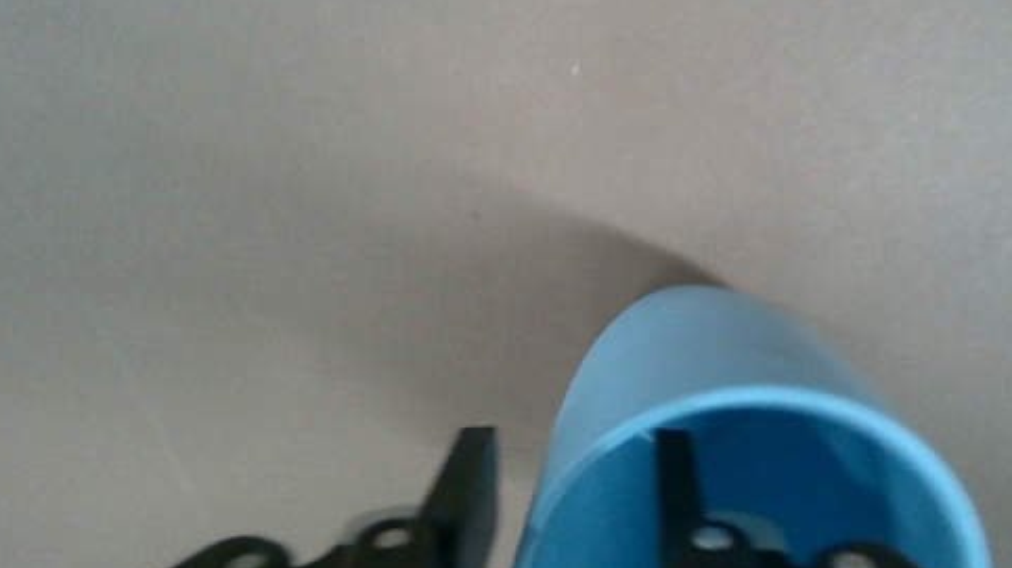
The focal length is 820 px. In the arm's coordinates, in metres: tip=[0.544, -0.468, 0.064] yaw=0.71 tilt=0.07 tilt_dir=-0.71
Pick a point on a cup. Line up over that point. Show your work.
Cup: at (682, 338)
Where the gripper would land: (571, 509)
Error right in the picture: about 0.024 m
Error up in the picture: about 0.035 m
Picture right, in the arm's axes = (cos(yaw), sin(yaw)) = (cos(0.71), sin(0.71)) = (0.758, 0.652)
Picture up, in the arm's axes = (-sin(yaw), cos(yaw)) = (-0.652, 0.758)
Move = error right * picture right + error up * picture up = 0.024 * (0.758, 0.652) + 0.035 * (-0.652, 0.758) = (-0.005, 0.042) m
Target = tip + move = (0.544, -0.468) + (-0.005, 0.042) = (0.539, -0.426) m
Distance to move = sqrt((-0.005)^2 + 0.042^2) = 0.042 m
Lined up before the move (within 0.02 m)? 0.042 >= 0.02, so no
